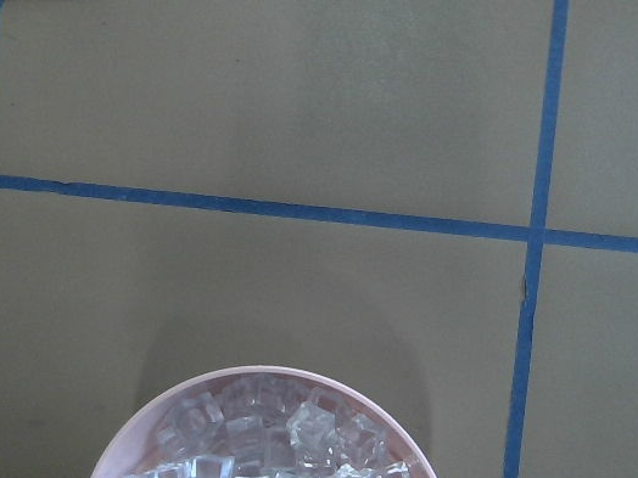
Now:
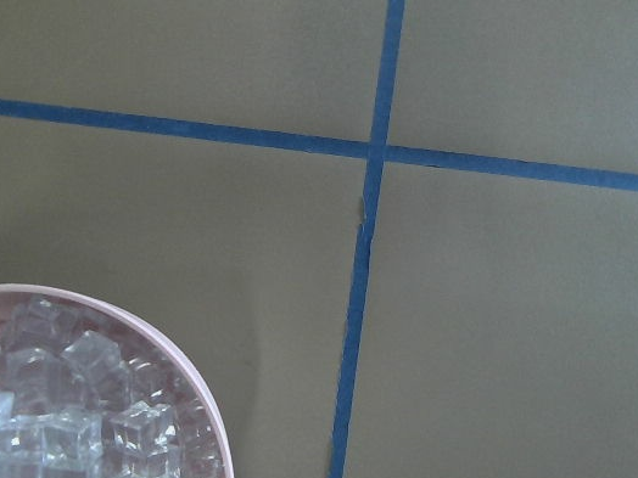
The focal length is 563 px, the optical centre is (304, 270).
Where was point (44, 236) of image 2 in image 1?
[237, 313]
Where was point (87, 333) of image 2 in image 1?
[303, 404]
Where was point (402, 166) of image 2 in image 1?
[560, 247]
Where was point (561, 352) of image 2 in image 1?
out of view
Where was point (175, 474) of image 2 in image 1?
out of view
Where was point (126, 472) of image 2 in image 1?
out of view
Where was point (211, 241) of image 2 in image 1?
[385, 316]
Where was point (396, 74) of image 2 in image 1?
[552, 166]
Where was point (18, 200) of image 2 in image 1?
[215, 281]
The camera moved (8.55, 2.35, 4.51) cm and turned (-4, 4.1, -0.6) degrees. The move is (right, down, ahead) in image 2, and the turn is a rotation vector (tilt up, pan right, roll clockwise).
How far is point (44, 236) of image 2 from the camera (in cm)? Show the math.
Match in image 1: (237, 313)
Lens distortion: small
With the camera's turn undone = (237, 313) rotated by (4, -4.1, 0.6) degrees = (196, 273)
Disparity in x = 196 − 44 = 152 px
Pixels from centre = 196 − 304 = -108 px
Depth = (focal length × move right − pixels from centre × move ahead) ÷ disparity = (563 × 8.55 − (-108) × 4.51) ÷ 152 = (4813.65 − (-487.08)) ÷ 152 = 5300.73 ÷ 152 = 34.9 cm
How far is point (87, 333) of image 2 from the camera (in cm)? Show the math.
Match in image 1: (303, 404)
Lens distortion: small
With the camera's turn undone = (303, 404) rotated by (4, -4.1, 0.6) degrees = (262, 363)
Disparity in x = 262 − 87 = 175 px
Pixels from centre = 262 − 304 = -42 px
Depth = (focal length × move right − pixels from centre × move ahead) ÷ disparity = (563 × 8.55 − (-42) × 4.51) ÷ 175 = (4813.65 − (-189.42)) ÷ 175 = 5003.07 ÷ 175 = 28.6 cm
